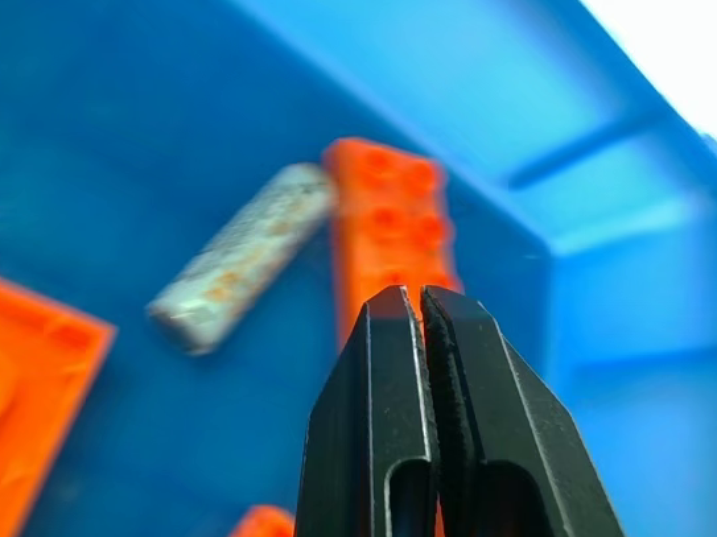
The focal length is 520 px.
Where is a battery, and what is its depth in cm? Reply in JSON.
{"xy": [211, 294], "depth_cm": 11.1}
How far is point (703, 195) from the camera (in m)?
0.153
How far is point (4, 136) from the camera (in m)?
0.103
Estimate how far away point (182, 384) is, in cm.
10.8
